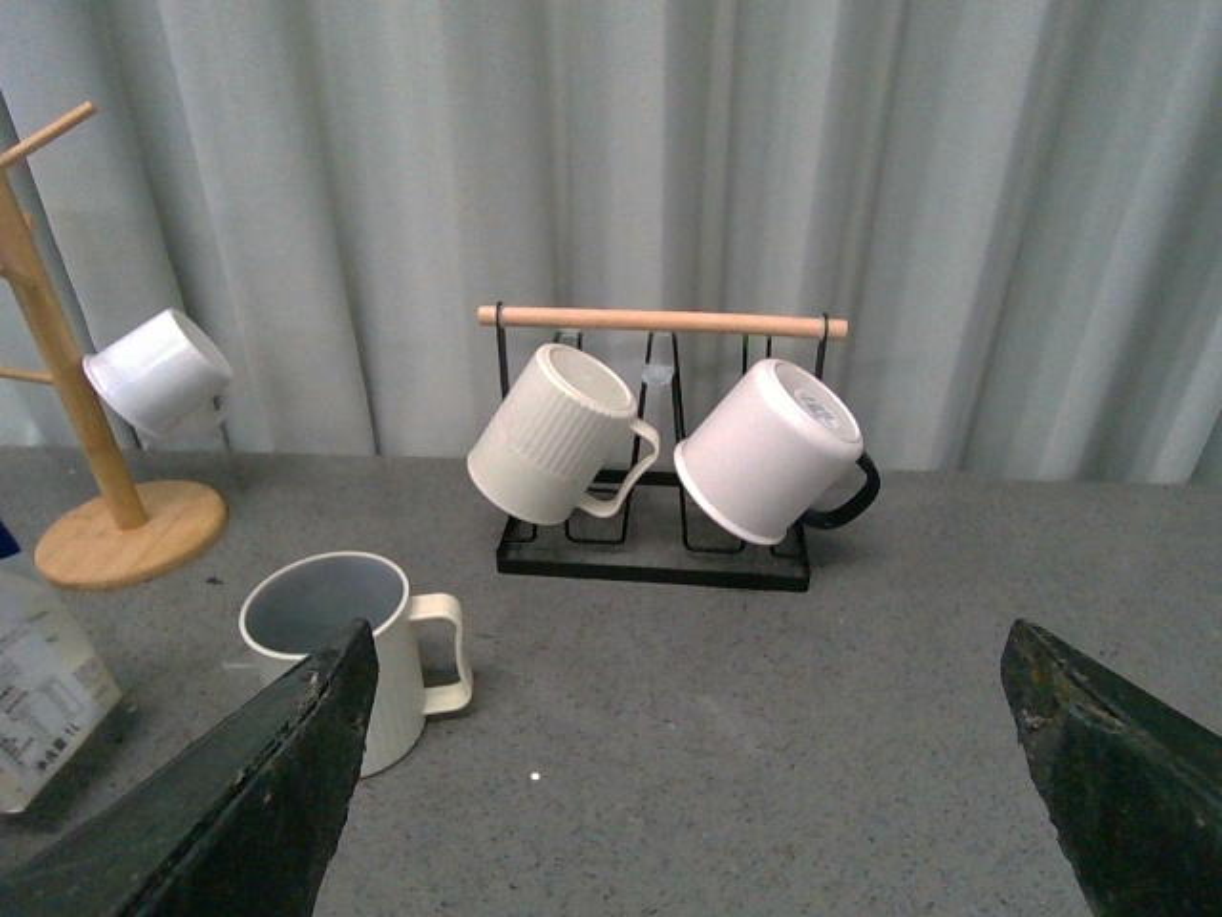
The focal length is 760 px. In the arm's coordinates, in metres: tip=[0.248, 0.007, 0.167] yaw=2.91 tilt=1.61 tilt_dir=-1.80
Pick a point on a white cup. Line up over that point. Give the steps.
White cup: pixel (778, 440)
Where the gripper would land: below the picture
Error right in the picture: about 0.083 m
Error up in the picture: about 0.330 m
Picture right, in the arm's axes = (cos(yaw), sin(yaw)) = (cos(2.91), sin(2.91)) = (-0.973, 0.230)
Picture up, in the arm's axes = (-sin(yaw), cos(yaw)) = (-0.230, -0.973)
Move = error right * picture right + error up * picture up = 0.083 * (-0.973, 0.230) + 0.330 * (-0.230, -0.973) = (-0.157, -0.302) m
New position = tip + move = (0.248, 0.007) + (-0.157, -0.302) = (0.091, -0.295) m
Length of the move = sqrt((-0.157)^2 + (-0.302)^2) = 0.340 m
Lined up before the move (within 0.02 m)? 0.340 >= 0.02, so no
